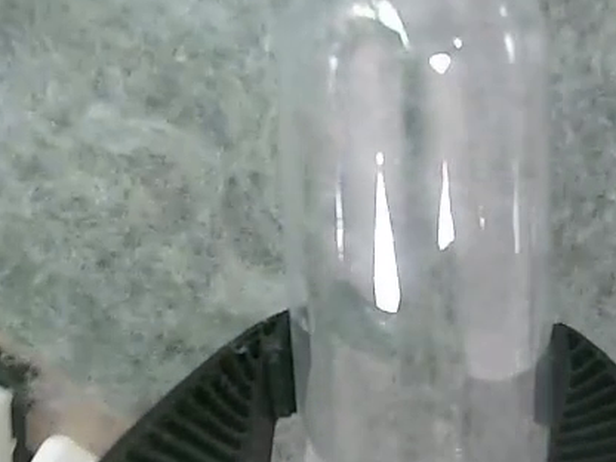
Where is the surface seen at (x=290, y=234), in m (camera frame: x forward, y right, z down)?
(0.157, -0.004, 0.001)

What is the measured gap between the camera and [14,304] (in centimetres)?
17.5

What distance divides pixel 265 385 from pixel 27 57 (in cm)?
9.0

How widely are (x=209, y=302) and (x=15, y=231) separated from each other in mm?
48

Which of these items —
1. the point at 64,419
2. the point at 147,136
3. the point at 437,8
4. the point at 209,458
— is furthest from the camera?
the point at 64,419

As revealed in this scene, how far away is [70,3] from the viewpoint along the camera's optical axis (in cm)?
14.8

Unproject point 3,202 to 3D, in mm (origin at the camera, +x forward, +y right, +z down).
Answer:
(165, -70, -7)

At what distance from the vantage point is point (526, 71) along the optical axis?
0.446 ft

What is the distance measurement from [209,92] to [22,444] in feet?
0.36

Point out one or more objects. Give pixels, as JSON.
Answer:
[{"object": "clear uncapped bottle", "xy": [410, 171]}]

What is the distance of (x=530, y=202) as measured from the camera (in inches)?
5.64

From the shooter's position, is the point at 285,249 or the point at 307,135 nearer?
the point at 307,135

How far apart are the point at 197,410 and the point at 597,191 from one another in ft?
0.34

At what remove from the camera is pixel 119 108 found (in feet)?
0.51

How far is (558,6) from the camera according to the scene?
140 mm

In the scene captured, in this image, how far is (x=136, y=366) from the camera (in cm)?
17.9

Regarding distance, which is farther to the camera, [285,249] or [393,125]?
[285,249]

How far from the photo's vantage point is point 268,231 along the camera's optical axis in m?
0.16
